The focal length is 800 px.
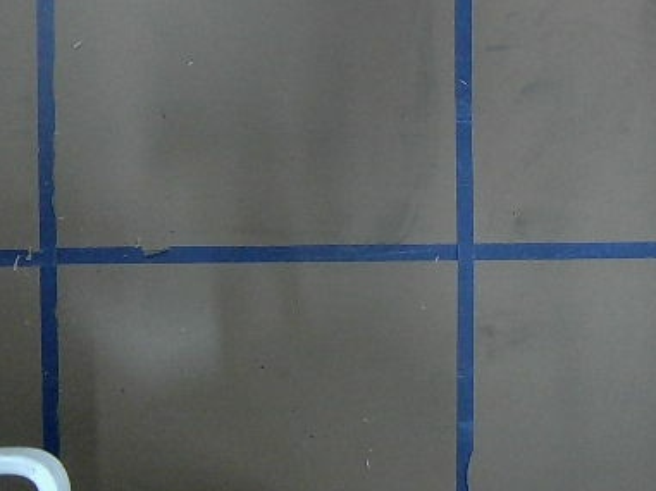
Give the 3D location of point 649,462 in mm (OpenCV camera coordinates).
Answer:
(194, 131, 469)

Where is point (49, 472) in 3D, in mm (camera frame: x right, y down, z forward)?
(-122, 100, 365)

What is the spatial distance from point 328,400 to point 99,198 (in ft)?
0.59

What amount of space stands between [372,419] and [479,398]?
0.07 meters

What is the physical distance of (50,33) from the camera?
478 millimetres

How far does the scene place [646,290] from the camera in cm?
46.4

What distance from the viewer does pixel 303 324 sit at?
47.8cm

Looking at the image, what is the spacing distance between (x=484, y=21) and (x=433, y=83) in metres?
0.05

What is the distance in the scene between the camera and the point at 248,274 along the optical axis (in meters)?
0.48

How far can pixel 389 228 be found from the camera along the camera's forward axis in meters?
0.47

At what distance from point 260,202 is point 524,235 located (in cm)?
15.7

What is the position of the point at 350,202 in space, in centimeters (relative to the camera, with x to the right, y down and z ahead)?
(1.3, -2.5, 47.2)

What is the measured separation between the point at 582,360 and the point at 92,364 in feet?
0.95

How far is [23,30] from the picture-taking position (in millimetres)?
479

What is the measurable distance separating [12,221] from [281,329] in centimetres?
16.9

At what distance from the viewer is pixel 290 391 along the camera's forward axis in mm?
480

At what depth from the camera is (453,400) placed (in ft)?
1.56

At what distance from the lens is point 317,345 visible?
478 millimetres
